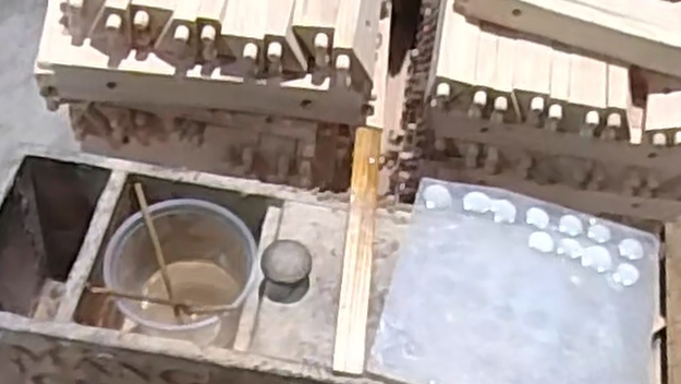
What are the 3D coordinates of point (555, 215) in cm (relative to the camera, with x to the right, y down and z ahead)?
(17.8, 1.9, 67.6)

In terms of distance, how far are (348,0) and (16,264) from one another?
35.4 centimetres

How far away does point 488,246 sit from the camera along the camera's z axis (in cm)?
64.6

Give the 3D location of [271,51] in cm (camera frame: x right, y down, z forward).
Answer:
(-5.5, -11.3, 66.9)

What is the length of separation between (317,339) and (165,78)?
261 mm

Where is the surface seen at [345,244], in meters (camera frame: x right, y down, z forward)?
(0.004, 0.041, 0.638)

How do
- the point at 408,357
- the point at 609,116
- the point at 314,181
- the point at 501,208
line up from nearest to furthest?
the point at 408,357
the point at 501,208
the point at 609,116
the point at 314,181

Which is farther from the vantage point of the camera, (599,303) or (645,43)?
(645,43)

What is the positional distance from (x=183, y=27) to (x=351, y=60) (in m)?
0.14

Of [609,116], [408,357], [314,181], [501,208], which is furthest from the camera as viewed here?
[314,181]

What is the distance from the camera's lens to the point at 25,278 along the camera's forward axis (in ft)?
2.38

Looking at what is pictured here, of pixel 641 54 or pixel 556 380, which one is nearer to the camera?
pixel 556 380

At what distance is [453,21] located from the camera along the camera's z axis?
787 millimetres

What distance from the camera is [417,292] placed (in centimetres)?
61.3

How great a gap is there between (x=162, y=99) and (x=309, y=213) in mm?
167

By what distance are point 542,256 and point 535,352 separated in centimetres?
8.4

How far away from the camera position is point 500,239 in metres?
0.66

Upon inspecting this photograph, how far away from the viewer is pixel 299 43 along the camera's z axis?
0.69 m

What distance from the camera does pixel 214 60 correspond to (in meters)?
0.69

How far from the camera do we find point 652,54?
0.76 meters

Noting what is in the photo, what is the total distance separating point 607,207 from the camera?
2.840 feet

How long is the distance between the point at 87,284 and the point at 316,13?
0.921ft

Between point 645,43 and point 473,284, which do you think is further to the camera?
point 645,43
